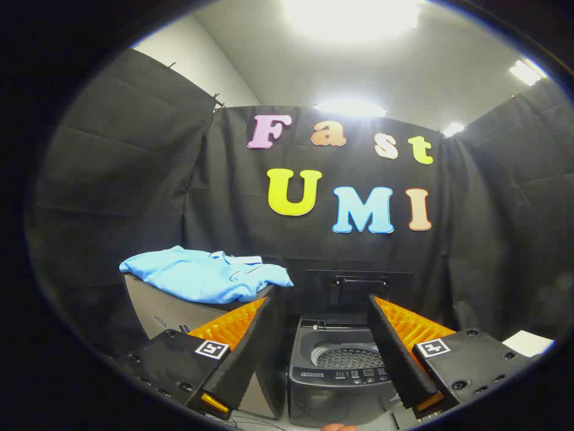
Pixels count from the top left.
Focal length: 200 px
<question>Nearer to camera: the surface at <422, 294>, or the surface at <327, 370>?</question>
<answer>The surface at <327, 370>.</answer>
<question>Checking: how far is the surface at <382, 177> from my camera right now? Report lengths in centimetres. Roughly is fine. Spell it out.</question>
<answer>One hundred eight centimetres.</answer>
<question>is the surface at <395, 158> further away than 260 centimetres from cam</question>
<answer>Nope.</answer>
<question>Compute the norm of the vector from the surface at <262, 175> to the surface at <434, 297>. Report lengths in centimetres. Roughly is fine. Spell it out.</question>
<answer>One hundred forty-three centimetres.</answer>
